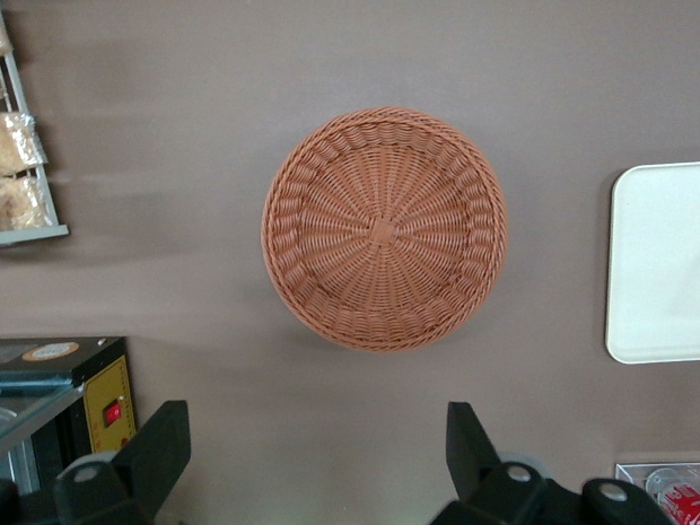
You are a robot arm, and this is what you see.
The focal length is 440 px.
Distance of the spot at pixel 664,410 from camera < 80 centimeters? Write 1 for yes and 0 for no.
1
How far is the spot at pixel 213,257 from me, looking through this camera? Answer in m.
~0.59 meters.
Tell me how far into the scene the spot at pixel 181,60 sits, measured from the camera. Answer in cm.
~55 centimeters.
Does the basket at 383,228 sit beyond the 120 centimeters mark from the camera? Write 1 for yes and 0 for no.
0
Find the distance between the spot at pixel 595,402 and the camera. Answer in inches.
~24 inches.
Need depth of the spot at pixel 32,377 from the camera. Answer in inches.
~20 inches.
